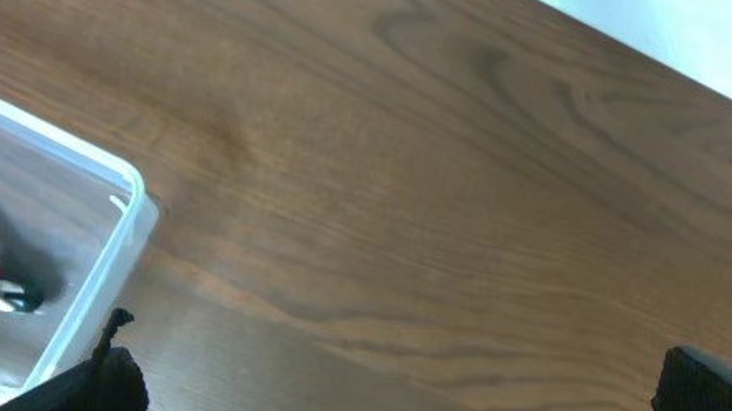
- In this image, which is closer: pixel (128, 395) or pixel (350, 317)?
- Of pixel (128, 395) and pixel (350, 317), the shallower in depth is pixel (128, 395).
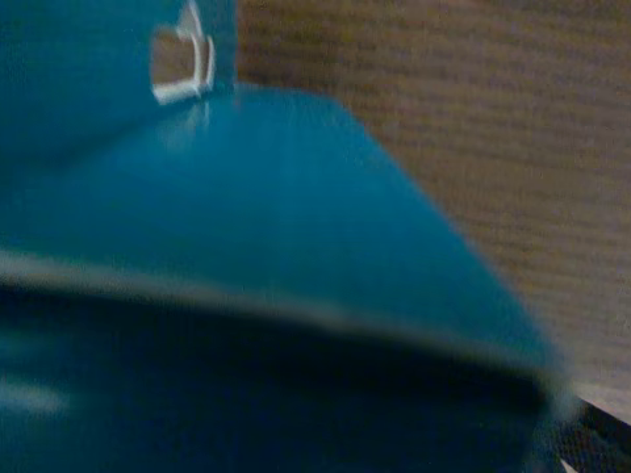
- In this image, which is closer: pixel (380, 145) or pixel (584, 389)?
- Of pixel (380, 145) and pixel (584, 389), the shallower in depth is pixel (380, 145).
